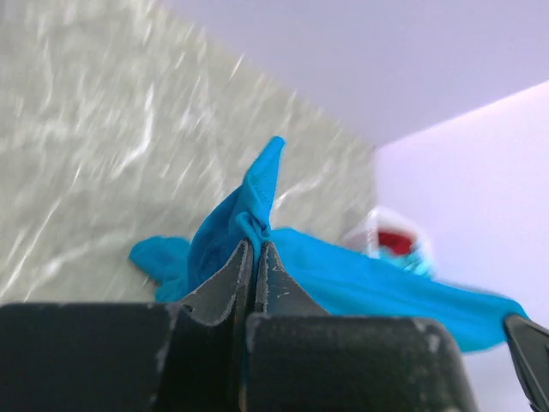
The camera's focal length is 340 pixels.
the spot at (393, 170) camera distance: 934 millimetres
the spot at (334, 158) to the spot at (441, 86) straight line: 278 millimetres
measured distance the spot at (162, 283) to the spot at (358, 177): 623 millimetres
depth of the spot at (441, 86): 731 millimetres
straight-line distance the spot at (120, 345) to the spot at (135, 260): 415 millimetres
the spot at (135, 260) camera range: 412 millimetres
